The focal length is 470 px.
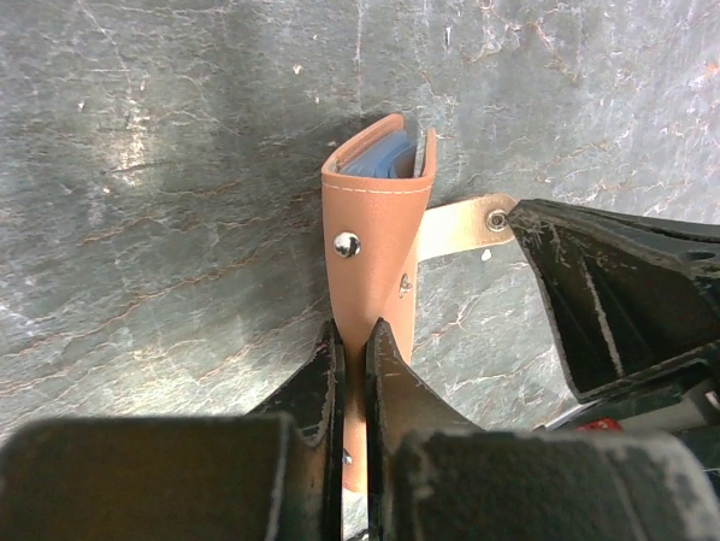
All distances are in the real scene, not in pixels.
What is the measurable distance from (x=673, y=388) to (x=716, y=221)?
475 millimetres

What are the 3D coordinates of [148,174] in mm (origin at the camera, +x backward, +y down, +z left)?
(-123, -25, 55)

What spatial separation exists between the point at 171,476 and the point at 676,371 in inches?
5.59

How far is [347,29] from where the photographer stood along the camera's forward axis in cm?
14.5

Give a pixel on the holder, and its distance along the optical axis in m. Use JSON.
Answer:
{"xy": [379, 225], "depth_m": 0.110}

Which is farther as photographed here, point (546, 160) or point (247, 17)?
point (546, 160)

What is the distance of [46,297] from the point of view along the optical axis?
11.7cm

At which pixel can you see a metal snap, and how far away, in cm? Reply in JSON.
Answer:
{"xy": [347, 243], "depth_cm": 11.2}

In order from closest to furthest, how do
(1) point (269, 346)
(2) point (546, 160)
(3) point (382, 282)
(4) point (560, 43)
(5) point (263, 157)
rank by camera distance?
1. (3) point (382, 282)
2. (5) point (263, 157)
3. (1) point (269, 346)
4. (4) point (560, 43)
5. (2) point (546, 160)

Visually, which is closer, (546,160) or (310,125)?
(310,125)

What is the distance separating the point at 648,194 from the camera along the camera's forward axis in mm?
343

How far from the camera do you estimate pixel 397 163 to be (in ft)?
0.45

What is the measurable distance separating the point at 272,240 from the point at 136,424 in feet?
0.40

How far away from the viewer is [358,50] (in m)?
0.15

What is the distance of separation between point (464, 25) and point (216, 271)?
127 mm

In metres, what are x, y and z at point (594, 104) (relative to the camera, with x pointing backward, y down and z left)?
(-0.253, -0.090, -0.127)

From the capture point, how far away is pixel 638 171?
320mm

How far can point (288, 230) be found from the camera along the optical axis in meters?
0.16

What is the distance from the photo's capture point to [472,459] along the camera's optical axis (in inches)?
1.23
